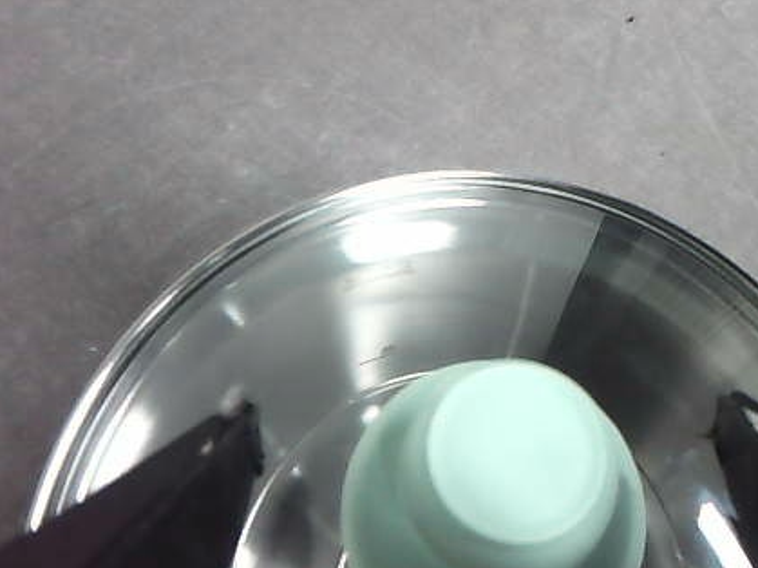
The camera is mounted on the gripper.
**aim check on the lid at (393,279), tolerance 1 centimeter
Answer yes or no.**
No.

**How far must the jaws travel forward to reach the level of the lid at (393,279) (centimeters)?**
The lid at (393,279) is 6.7 centimeters ahead.

